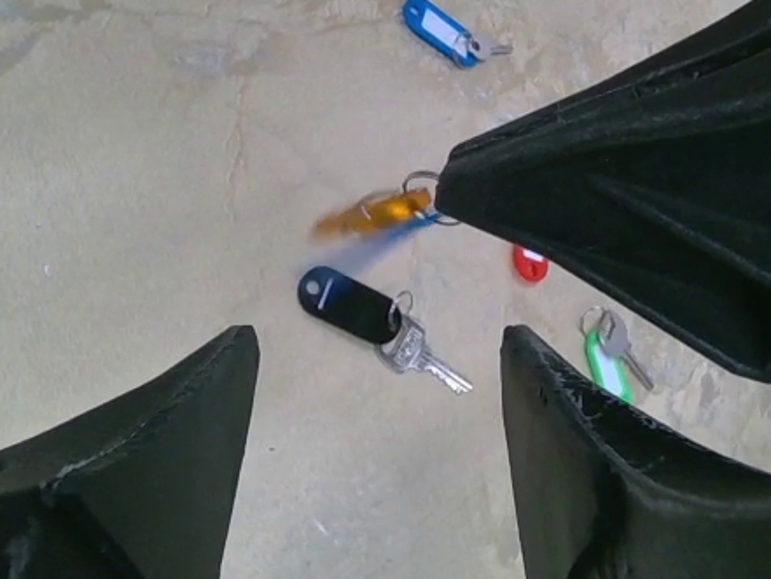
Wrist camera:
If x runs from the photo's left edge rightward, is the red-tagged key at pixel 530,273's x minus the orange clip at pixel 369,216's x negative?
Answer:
no
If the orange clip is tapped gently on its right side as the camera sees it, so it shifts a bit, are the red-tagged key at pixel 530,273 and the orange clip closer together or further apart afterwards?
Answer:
further apart
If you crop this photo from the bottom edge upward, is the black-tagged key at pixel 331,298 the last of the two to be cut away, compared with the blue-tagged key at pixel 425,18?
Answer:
no
